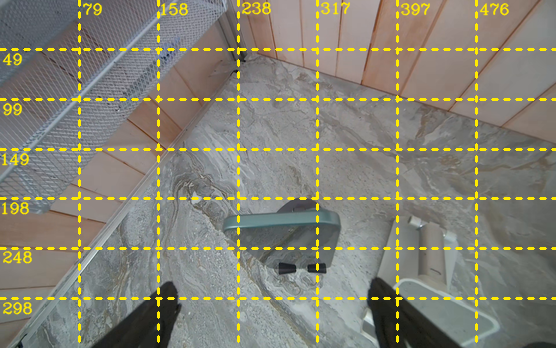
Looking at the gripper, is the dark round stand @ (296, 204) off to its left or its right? right
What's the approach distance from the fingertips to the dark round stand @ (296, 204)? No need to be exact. about 177 millimeters
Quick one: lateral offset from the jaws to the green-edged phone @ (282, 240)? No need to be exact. right by 8 millimeters
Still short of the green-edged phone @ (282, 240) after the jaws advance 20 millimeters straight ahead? yes
